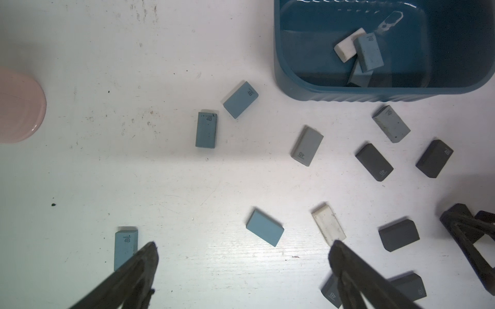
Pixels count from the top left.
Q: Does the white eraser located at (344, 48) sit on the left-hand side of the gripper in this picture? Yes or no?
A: no
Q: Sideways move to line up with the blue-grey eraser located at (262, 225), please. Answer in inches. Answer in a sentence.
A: Lining my fingers up with the blue-grey eraser located at (262, 225) takes a sideways move of 0.9 inches to the right.
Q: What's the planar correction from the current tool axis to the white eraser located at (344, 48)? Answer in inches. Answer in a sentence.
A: The in-plane displacement from the gripper axis to the white eraser located at (344, 48) amounts to 5.3 inches to the right and 3.9 inches up.
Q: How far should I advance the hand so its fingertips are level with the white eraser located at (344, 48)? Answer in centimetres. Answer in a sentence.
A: The along-axis distance from the fingertips to the white eraser located at (344, 48) works out to 20.8 centimetres.
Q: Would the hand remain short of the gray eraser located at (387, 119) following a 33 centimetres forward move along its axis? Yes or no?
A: no
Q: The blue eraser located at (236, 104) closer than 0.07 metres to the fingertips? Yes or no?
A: no
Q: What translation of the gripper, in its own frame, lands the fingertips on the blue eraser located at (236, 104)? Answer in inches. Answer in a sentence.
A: The TCP reaches the blue eraser located at (236, 104) after a tool-frame translation of 0.5 inches to the left, 1.4 inches up and 6.8 inches forward.
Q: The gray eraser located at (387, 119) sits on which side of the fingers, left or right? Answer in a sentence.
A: The gray eraser located at (387, 119) is positioned to the gripper's right.
